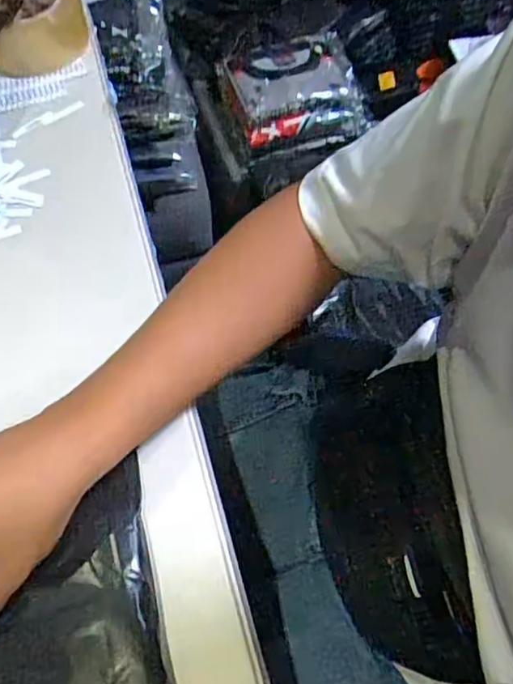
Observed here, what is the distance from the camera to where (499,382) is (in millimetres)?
376

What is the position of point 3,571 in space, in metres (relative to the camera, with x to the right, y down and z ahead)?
(-0.134, 0.121, 0.318)

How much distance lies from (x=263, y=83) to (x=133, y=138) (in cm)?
33.5

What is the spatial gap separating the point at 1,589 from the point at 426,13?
1.291m

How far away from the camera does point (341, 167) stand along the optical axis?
41.4cm

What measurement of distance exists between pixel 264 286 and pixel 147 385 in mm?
108

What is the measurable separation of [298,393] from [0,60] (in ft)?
1.404

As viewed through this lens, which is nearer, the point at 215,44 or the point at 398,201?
the point at 398,201

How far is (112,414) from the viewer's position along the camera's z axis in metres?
0.357

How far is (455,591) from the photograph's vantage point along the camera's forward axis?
0.458 meters

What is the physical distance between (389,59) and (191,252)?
1.918ft

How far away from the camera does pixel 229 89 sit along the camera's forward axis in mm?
1151

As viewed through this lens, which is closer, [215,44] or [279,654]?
[279,654]

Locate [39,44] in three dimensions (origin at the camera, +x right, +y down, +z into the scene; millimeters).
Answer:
(-208, -285, 568)

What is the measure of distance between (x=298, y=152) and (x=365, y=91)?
16.5 cm

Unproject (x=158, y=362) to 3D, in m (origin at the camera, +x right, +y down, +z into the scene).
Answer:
(-0.061, 0.013, 0.375)

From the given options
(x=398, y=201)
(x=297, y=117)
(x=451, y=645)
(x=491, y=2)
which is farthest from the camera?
(x=491, y=2)

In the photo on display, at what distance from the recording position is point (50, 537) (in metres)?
0.329

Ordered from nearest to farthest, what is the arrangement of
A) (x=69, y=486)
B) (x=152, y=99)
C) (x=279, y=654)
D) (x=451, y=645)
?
(x=69, y=486) < (x=451, y=645) < (x=279, y=654) < (x=152, y=99)

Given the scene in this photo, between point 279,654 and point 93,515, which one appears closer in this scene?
point 93,515

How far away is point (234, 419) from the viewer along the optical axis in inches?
22.96

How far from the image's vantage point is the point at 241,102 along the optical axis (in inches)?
41.60

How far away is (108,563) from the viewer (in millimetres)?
357
